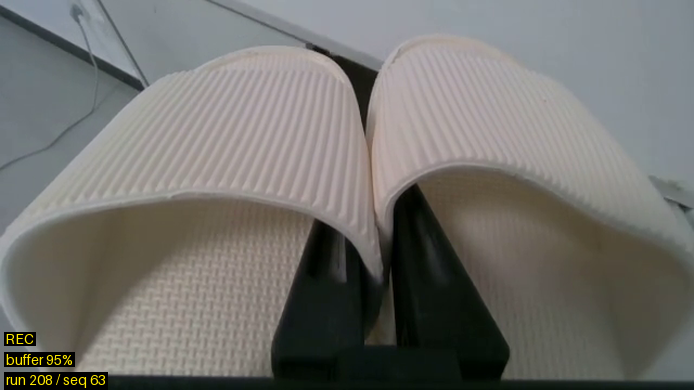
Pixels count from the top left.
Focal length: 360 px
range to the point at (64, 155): 755 millimetres
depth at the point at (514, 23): 168 millimetres
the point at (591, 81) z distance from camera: 171 millimetres
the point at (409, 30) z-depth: 195 millimetres
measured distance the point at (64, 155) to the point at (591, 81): 932 millimetres
